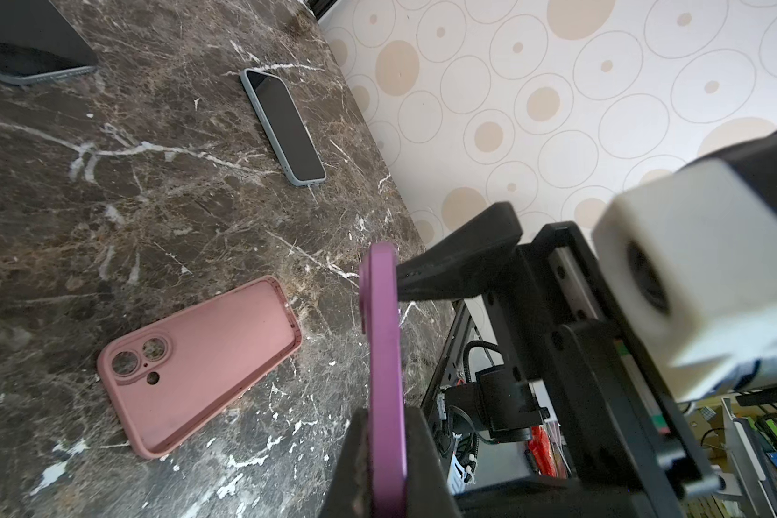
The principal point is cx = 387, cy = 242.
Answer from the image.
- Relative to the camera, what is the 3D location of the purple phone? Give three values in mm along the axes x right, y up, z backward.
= (-1, -30, -76)
